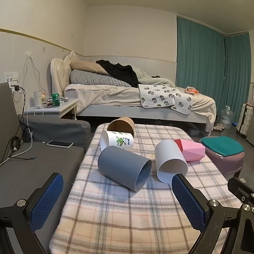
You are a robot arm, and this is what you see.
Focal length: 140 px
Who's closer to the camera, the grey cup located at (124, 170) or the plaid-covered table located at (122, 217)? the plaid-covered table
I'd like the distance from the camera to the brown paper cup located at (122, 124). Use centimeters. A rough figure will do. 44 centimeters
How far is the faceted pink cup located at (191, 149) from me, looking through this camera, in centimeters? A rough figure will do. 34 centimeters
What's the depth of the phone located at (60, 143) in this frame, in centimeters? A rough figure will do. 78 centimeters
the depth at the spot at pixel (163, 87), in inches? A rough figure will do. 65 inches
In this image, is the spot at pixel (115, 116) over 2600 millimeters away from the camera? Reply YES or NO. NO
